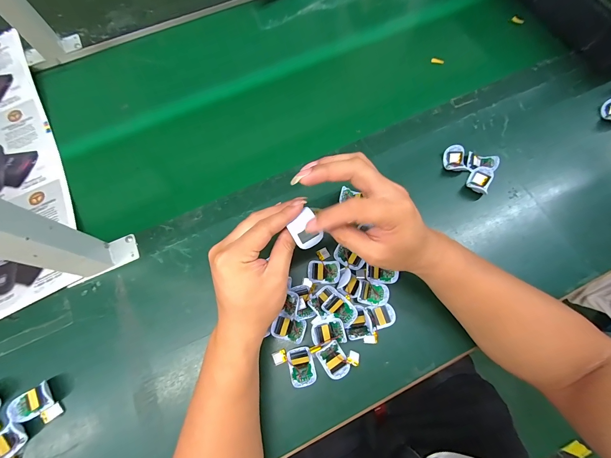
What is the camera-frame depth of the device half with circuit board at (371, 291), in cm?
36.1
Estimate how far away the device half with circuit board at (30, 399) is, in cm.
32.5
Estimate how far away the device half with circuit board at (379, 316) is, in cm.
35.3
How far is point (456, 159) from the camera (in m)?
0.417
